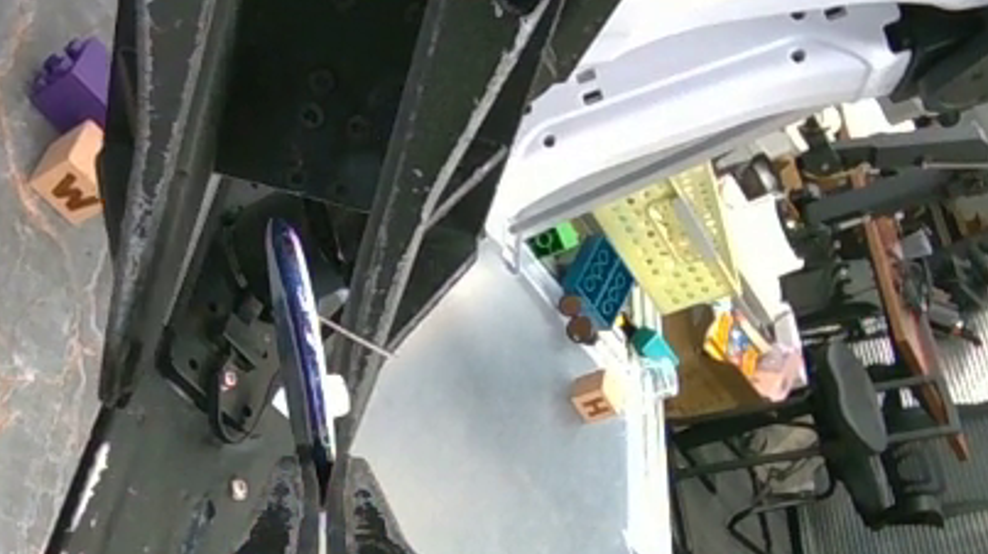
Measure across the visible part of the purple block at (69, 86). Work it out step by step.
True span ≈ 4.0 cm
Edge pixels: (69, 42), (69, 128)
Apparent span = 128 - 42 = 86 px
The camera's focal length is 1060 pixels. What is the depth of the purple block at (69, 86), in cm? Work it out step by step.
Depth = focal length * true span / apparent span = 1060 * 4.0 / 86 = 49.3 cm
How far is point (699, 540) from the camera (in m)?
3.60
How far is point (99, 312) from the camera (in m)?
0.49
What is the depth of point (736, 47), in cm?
43.6
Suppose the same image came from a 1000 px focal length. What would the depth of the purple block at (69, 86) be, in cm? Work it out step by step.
Depth = focal length * true span / apparent span = 1000 * 4.0 / 86 = 46.5 cm
